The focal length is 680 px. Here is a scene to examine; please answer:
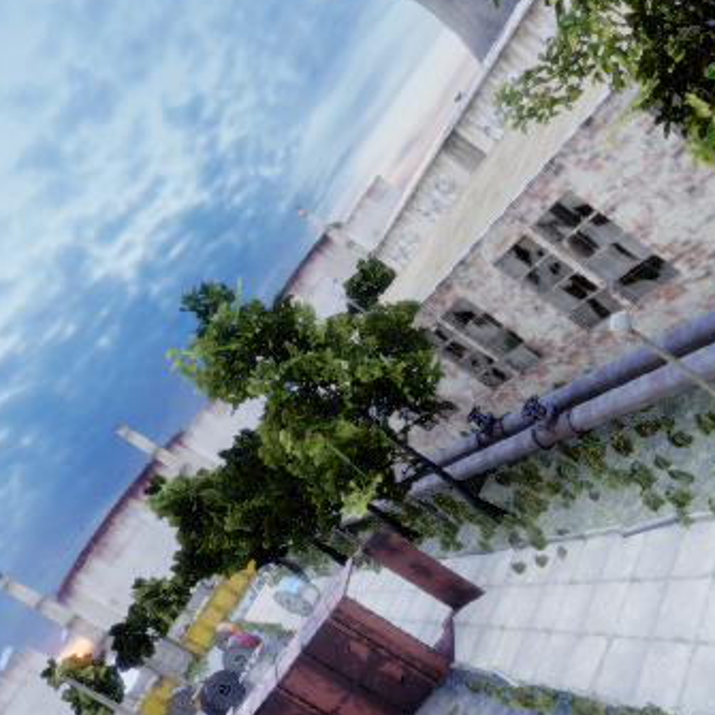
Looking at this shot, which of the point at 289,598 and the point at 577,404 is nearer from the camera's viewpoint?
the point at 577,404

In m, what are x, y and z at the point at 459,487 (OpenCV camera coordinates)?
(2.74, 3.37, 17.58)

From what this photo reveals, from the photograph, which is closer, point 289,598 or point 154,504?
point 289,598

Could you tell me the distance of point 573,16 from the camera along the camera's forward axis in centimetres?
529

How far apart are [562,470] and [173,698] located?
41995 millimetres

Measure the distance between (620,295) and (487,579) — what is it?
306 inches

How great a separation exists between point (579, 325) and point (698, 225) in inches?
198

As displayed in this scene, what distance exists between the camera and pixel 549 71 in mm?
5810

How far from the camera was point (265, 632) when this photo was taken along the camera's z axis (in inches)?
1625

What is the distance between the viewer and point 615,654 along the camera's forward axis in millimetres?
10640

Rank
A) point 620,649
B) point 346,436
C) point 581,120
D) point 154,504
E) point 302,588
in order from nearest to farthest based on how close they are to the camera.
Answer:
point 620,649, point 581,120, point 346,436, point 302,588, point 154,504

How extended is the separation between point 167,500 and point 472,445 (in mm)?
36061

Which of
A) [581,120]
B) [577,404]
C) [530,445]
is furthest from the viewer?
[530,445]

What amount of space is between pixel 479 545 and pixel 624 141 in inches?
455

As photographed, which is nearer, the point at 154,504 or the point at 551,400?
the point at 551,400

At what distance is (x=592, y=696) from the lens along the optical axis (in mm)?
10339

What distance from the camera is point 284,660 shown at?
17.2 metres

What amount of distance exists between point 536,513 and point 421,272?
10.3m

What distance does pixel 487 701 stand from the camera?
1350 cm

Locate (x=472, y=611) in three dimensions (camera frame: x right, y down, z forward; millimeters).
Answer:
(2914, 6240, 16681)

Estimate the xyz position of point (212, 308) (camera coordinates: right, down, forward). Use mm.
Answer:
(-3407, -1204, 17085)

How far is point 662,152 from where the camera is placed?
1192cm

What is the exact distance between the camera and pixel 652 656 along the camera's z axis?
32.2 ft
